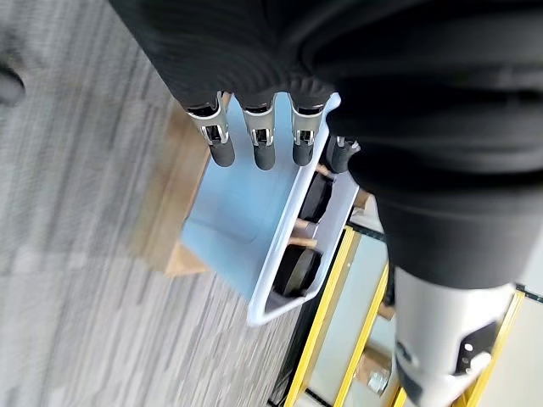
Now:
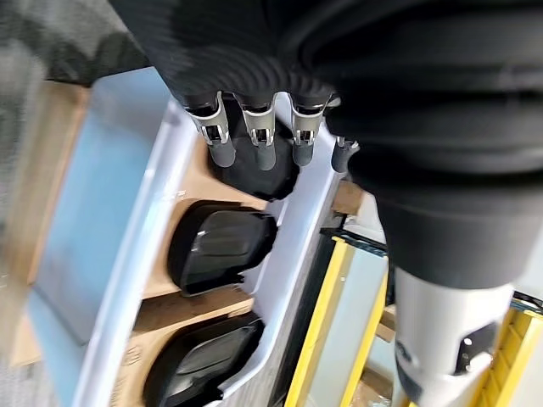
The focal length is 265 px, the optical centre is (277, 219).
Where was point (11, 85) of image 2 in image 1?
hidden
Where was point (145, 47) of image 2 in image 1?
on the gripper
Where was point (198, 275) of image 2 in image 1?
hidden
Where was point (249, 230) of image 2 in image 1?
[315, 193]
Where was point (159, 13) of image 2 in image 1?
on the gripper
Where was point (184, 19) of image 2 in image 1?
on the gripper
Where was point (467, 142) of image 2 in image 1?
on the gripper
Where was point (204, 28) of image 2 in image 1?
on the gripper
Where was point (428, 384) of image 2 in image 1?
on the gripper
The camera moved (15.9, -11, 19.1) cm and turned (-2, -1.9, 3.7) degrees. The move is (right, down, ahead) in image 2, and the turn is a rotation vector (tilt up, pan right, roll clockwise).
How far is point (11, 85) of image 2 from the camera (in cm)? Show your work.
Same point in image 1: hidden, so can't triangulate
Estimated depth ≈ 37.8 cm
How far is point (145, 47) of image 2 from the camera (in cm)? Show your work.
Same point in image 1: it moves with the camera, so can't triangulate
Estimated depth ≈ 7.7 cm
